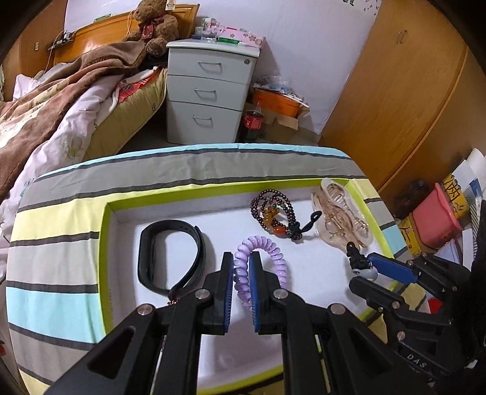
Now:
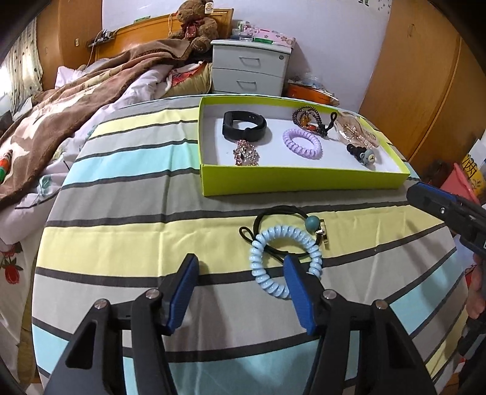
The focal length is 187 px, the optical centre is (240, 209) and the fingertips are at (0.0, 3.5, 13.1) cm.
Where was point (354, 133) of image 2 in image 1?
[340, 229]
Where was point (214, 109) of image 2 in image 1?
[132, 212]
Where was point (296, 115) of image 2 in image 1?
[257, 204]
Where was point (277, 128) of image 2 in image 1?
[226, 237]
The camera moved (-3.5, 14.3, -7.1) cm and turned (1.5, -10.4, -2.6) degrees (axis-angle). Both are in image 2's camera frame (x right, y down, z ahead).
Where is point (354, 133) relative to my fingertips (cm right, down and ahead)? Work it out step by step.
Match in image 1: (340, 229)
Lens distortion: too large to triangulate
Depth ~ 22.4 cm
Right of the camera ~ 17.0 cm
Down from the camera ~ -11.2 cm
From the fingertips = (right, down, depth) - fingertips = (17.0, -11.2, 22.4) - (0.0, 3.5, 13.1) = (17.0, -14.7, 9.3) cm
Between the fingers? no
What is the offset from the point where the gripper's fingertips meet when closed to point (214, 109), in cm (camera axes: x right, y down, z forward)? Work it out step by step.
Match in image 1: (132, 212)
Lens distortion: too large to triangulate
Depth ~ 23.0 cm
Right of the camera ~ -3.5 cm
Down from the camera ~ -13.8 cm
From the fingertips = (right, down, depth) - fingertips = (-3.5, -13.8, 23.0) - (0.0, 3.5, 13.1) = (-3.5, -17.3, 9.9) cm
Between the fingers? no
